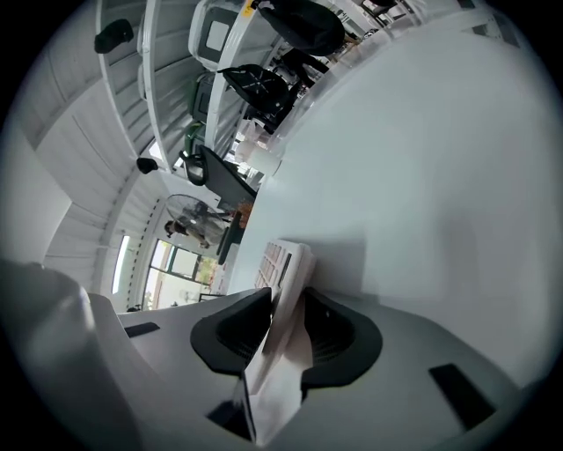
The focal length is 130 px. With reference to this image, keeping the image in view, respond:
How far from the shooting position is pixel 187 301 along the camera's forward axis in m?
3.12

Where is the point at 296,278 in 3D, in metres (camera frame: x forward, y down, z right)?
(0.101, 0.041, 0.008)

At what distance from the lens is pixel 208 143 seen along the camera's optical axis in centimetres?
64.9

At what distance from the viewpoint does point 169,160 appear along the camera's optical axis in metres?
0.89

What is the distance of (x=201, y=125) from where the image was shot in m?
0.72

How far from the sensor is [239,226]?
56.3 centimetres

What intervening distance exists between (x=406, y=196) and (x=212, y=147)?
938 mm

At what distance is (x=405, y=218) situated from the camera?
0.07 meters

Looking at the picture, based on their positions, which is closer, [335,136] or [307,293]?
[307,293]

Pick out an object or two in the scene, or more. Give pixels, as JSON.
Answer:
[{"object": "calculator", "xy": [286, 263]}]

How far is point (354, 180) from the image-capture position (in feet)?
0.39

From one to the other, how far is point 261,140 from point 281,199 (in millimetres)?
2961

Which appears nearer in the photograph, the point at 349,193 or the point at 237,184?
the point at 349,193

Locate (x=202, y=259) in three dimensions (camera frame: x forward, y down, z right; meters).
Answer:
(3.598, 1.013, -2.543)

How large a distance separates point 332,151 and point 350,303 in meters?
0.18

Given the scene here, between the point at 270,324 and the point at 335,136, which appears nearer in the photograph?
the point at 270,324

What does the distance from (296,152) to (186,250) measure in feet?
14.16

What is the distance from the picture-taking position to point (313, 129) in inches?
10.26
